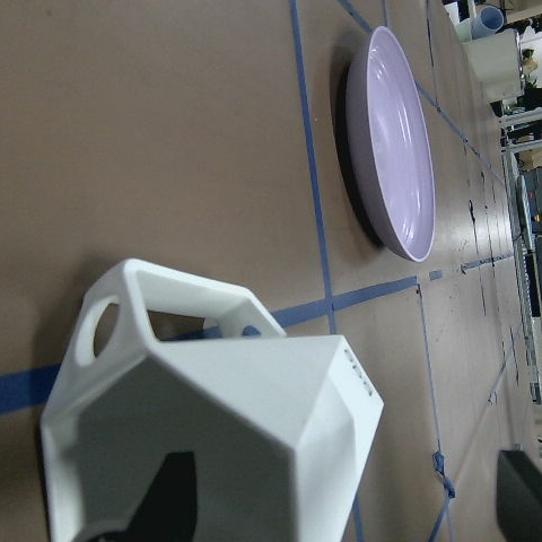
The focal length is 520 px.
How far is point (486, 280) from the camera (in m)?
1.062
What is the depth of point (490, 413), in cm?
90.6
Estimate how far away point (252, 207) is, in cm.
26.3
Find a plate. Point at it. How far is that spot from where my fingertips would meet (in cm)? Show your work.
Where the fingertips would meet: pixel (349, 460), depth ≈ 16.0 cm
Plate: pixel (390, 151), depth ≈ 48.6 cm
Forward = object depth − fingertip depth = 48.6 − 16.0 = 32.6 cm
Right of the fingertips ≈ 6.2 cm
Down from the fingertips ≈ -16.9 cm
Distance = √(forward² + right² + down²) = √(32.6² + 6.2² + (-16.9)²) = 37.2 cm
